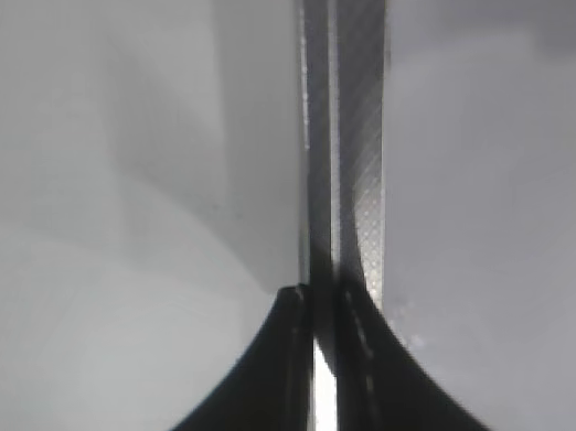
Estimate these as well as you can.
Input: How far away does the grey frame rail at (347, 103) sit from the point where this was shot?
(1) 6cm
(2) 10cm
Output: 2
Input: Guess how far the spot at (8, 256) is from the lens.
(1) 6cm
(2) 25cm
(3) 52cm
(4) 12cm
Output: 4
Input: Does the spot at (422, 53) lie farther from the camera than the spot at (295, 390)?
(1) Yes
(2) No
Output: 1
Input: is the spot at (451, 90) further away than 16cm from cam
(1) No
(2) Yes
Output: 1
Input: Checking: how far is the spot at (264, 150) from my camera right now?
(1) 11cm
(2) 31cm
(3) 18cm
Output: 1
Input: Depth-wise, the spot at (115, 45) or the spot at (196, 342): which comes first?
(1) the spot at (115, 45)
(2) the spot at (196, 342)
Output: 1
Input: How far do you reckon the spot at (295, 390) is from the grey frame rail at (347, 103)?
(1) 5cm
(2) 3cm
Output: 1
